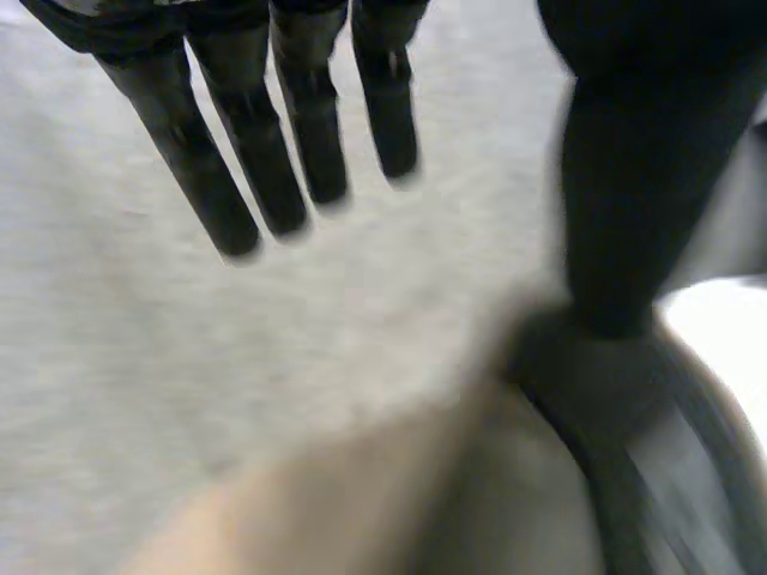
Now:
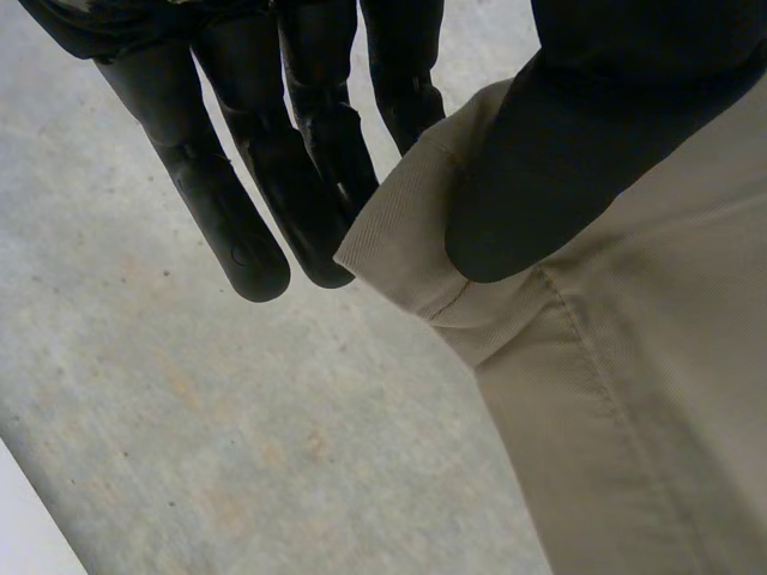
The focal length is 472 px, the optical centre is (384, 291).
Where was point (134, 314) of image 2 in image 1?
out of view
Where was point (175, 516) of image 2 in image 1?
out of view
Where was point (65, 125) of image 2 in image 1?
out of view
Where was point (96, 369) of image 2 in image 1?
out of view
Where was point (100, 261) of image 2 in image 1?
out of view
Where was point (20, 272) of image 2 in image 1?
out of view
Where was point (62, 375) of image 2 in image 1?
out of view
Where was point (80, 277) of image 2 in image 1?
out of view
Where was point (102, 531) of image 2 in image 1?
out of view
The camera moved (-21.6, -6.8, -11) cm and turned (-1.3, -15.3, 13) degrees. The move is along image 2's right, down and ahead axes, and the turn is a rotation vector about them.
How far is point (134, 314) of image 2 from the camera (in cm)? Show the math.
Same point in image 1: out of view, so can't triangulate
Depth: about 68.4 cm
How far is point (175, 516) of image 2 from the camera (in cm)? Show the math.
Same point in image 1: out of view, so can't triangulate
Depth: about 62.3 cm
